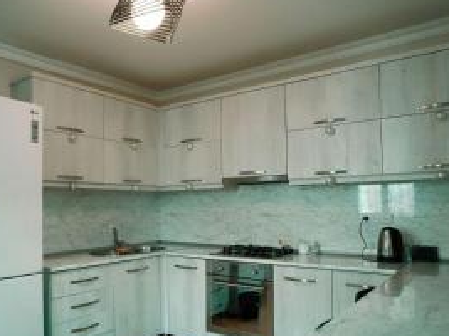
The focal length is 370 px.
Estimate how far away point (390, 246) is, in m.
2.69
